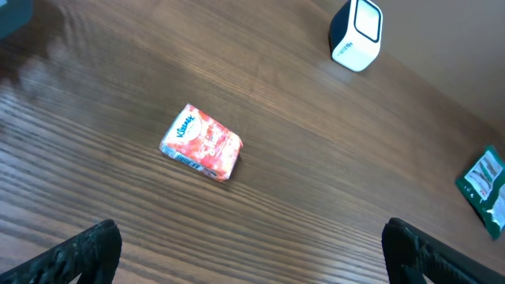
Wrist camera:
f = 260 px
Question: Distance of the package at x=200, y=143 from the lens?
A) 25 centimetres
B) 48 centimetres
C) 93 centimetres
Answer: A

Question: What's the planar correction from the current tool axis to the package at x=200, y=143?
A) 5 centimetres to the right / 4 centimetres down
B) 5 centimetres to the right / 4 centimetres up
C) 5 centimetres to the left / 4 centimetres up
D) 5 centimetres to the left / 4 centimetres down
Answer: D

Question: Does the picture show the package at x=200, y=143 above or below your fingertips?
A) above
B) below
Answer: A

